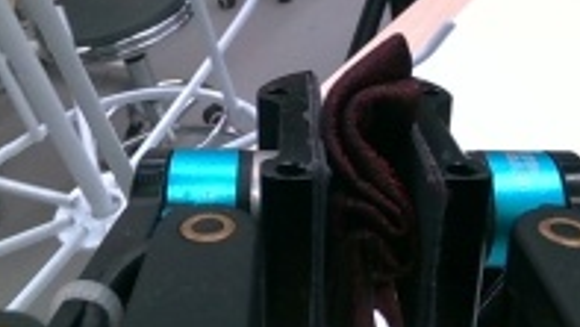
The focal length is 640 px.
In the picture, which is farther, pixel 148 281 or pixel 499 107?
pixel 499 107

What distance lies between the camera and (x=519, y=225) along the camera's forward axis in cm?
7.2

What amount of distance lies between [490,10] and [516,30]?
42mm

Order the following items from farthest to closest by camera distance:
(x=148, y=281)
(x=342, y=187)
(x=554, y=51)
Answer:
(x=554, y=51), (x=342, y=187), (x=148, y=281)

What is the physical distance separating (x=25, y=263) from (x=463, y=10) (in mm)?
1161

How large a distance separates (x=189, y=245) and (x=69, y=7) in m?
1.291

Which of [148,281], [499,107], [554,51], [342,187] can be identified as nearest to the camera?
[148,281]

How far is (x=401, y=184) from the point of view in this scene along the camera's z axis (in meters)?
0.095

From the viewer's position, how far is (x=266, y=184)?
8.0cm

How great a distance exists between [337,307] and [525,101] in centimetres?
42.2

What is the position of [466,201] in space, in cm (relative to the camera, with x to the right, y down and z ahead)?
(2.2, 0.5, 8.1)

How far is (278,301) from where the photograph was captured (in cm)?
8.7

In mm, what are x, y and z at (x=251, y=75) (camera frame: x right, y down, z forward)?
(-107, -249, 1776)

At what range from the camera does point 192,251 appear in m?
0.068

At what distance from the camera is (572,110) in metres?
0.459

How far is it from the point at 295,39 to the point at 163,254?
1.840 m

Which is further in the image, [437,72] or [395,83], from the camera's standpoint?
[437,72]

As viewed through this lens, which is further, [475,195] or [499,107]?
[499,107]

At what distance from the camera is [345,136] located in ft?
0.319

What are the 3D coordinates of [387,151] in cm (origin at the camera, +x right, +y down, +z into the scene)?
(1.6, -0.2, 10.3)

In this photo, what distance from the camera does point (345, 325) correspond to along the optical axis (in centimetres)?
9.7

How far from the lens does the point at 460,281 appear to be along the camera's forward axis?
85 mm

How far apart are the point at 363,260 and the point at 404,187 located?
1.2 centimetres
